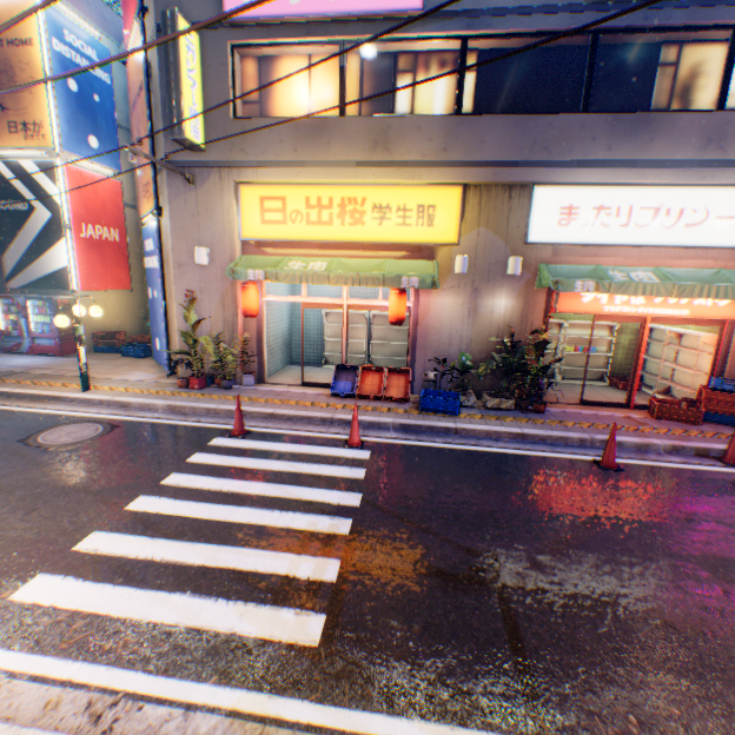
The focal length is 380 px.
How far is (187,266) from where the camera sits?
33.2 feet

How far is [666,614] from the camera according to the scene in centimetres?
388

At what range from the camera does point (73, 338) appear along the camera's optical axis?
44.8ft

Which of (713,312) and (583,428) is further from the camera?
(713,312)

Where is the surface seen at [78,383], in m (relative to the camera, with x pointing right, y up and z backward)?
(-7.91, -0.43, -10.32)

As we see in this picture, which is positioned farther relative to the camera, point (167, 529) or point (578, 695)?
point (167, 529)

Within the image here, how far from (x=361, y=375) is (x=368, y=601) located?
6616 mm

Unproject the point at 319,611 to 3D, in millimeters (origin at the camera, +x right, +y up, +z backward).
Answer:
(-473, -2423, -3765)

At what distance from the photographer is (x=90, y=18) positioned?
528 inches

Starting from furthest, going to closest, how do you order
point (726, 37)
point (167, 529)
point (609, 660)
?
1. point (726, 37)
2. point (167, 529)
3. point (609, 660)

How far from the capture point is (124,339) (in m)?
14.5

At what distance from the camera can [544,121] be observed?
8.34 m

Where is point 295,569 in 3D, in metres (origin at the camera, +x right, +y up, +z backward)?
(-0.82, -2.29, -4.30)

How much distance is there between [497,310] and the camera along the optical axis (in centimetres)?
962

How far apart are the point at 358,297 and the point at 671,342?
9.61m

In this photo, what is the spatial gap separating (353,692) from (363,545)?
1712mm

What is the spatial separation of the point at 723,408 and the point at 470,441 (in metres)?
6.24

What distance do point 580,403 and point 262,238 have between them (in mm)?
9456

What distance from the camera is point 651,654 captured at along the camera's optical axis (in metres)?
3.45

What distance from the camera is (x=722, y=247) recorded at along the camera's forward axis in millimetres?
8535

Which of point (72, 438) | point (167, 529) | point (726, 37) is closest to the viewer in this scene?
point (167, 529)

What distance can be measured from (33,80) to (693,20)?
18.0 metres

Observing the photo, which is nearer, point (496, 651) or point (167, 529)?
point (496, 651)
